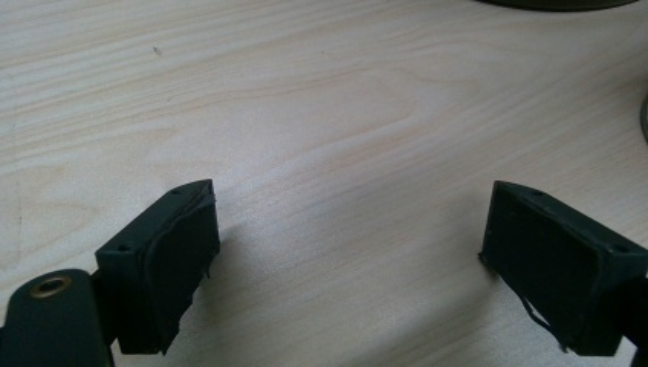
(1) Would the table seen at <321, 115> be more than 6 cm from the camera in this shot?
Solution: yes
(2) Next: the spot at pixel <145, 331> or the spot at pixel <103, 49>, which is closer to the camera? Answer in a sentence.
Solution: Of the spot at pixel <145, 331> and the spot at pixel <103, 49>, the shallower in depth is the spot at pixel <145, 331>.
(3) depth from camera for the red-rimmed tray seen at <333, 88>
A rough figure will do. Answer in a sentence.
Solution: I can't spot any red-rimmed tray.
